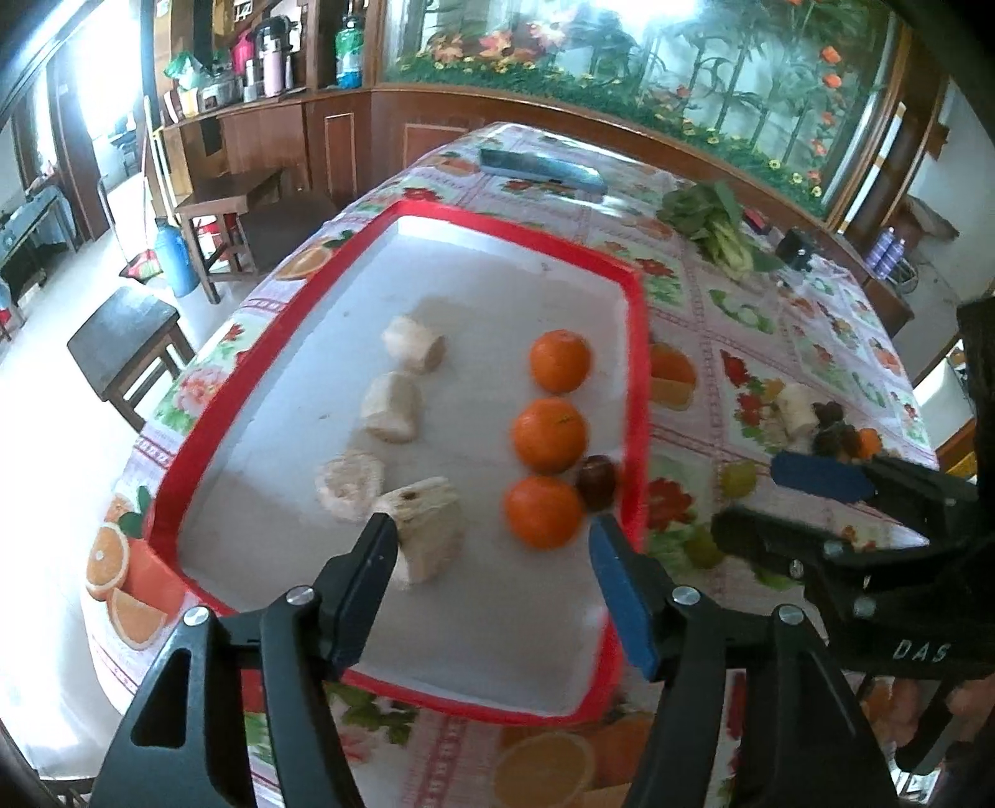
Would shifting the dark fruit at (596, 478) a little to the right in the picture bring it closer to the white roll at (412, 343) there? -> no
Reading the image line by line, starting at the top like a page of text, which of the dark fruit at (596, 478) or the white roll comes later? -> the dark fruit
If you slide a card upward over the picture from the bottom, which of the dark fruit at (596, 478) or the orange at (561, 355) disappears sooner? -> the dark fruit
On a mirror-reversed display of this view, which side of the dark fruit at (596, 478) would the white roll show up on, right or left? -> right
